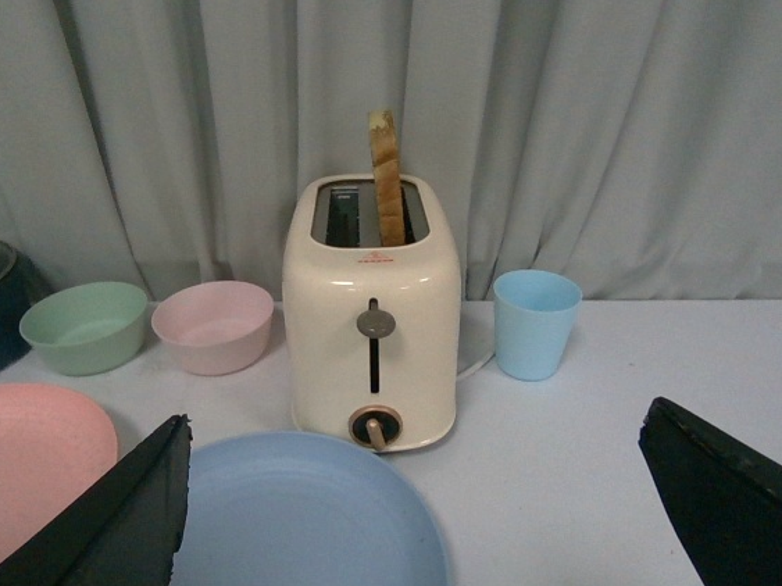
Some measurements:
In the photo, the light blue cup appears, relative to the pink plate at [2, 457], more to the right.
To place the pink plate at [2, 457] at the blue plate at [307, 529], the robot would have to move it horizontally to the right in the image.
For the light blue cup versus the pink plate at [2, 457] in the camera frame, the vertical direction is up.
Vertical direction in the photo, the blue plate at [307, 529] to the light blue cup: up.
